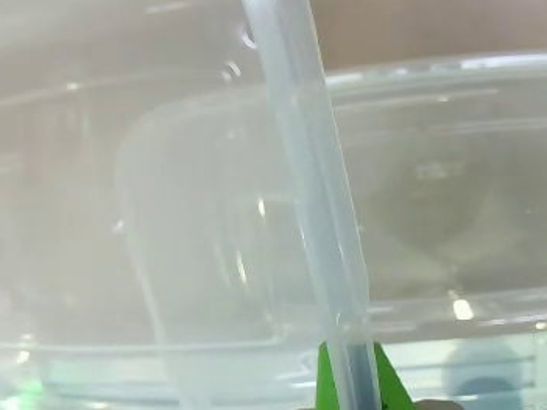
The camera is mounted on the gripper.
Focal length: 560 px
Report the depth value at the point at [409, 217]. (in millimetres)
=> 353 mm
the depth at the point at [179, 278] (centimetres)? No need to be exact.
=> 39 cm
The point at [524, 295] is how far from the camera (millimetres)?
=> 350 mm
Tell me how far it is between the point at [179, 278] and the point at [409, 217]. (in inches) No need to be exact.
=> 6 in
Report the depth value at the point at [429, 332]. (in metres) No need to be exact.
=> 0.37 m
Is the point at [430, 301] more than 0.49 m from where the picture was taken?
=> nope
